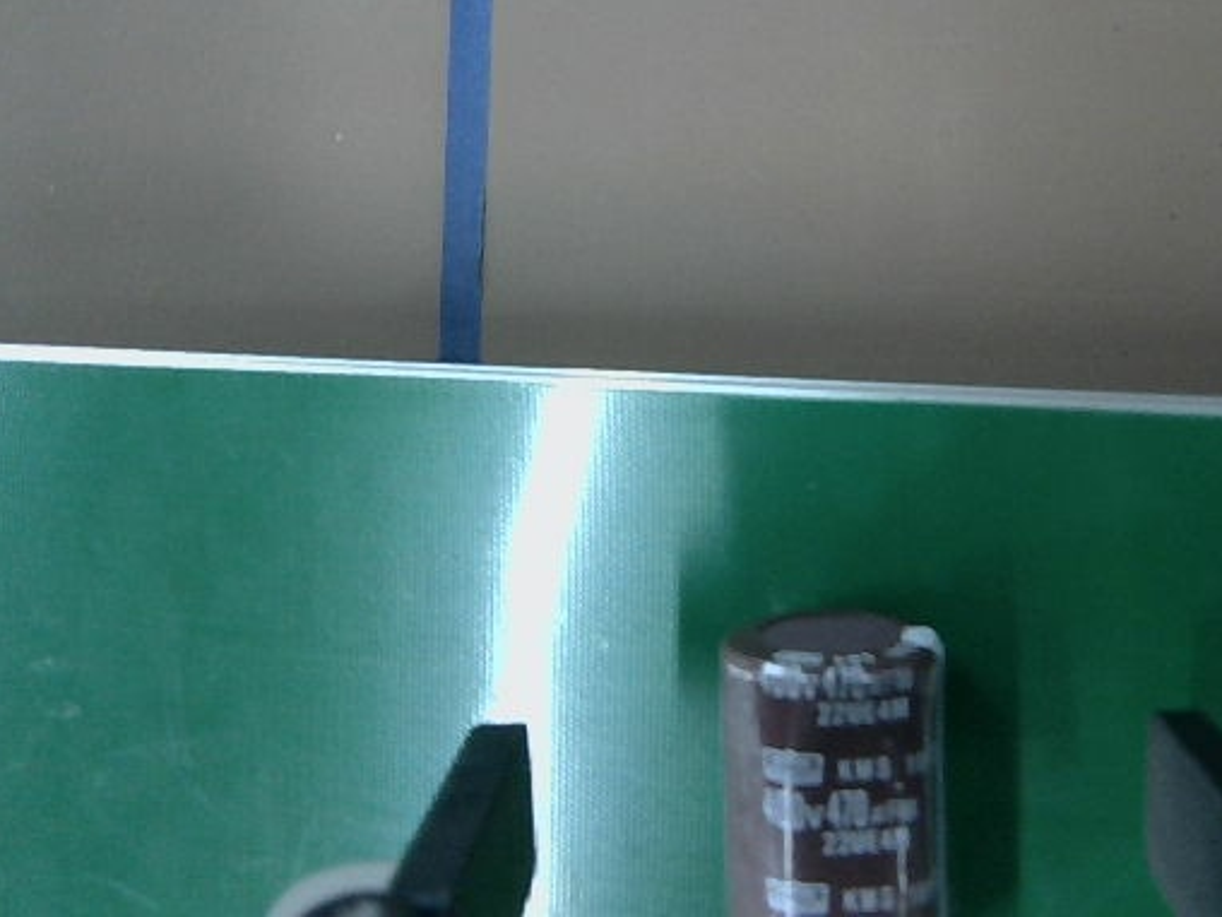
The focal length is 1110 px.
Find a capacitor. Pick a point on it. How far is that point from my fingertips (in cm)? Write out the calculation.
Where the fingertips would meet: at (833, 750), depth ≈ 16.0 cm
Capacitor: at (831, 694), depth ≈ 15.2 cm
Ahead = object depth - fingertip depth = 15.2 - 16.0 = -0.8 cm
Right of the fingertips ≈ -0.1 cm
Down from the fingertips ≈ -1.1 cm
Distance = √(ahead² + right² + down²) = √((-0.8)² + (-0.1)² + (-1.1)²) = 1.4 cm
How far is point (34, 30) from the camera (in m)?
0.278
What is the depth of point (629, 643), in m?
0.183
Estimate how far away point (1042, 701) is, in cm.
16.9
